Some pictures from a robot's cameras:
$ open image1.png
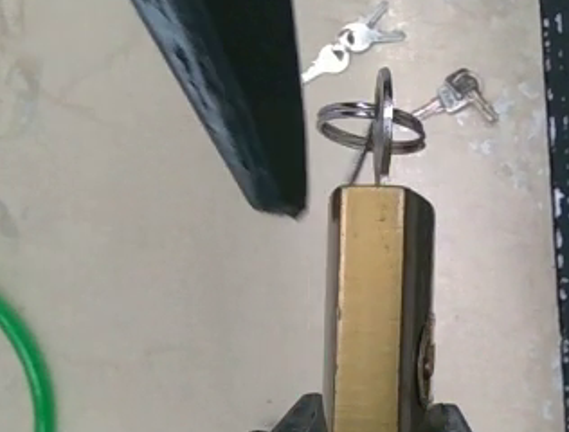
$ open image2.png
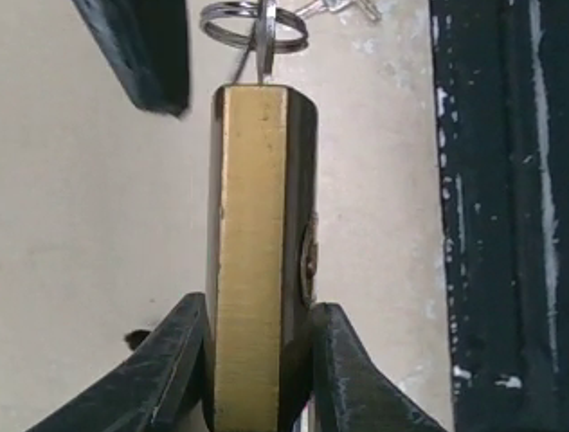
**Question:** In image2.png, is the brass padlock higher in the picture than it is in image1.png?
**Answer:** Yes.

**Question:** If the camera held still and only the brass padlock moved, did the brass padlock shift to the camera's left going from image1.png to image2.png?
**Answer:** Yes.

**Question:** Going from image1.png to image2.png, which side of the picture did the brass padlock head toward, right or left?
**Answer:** Left.

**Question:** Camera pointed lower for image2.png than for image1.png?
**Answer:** Yes.

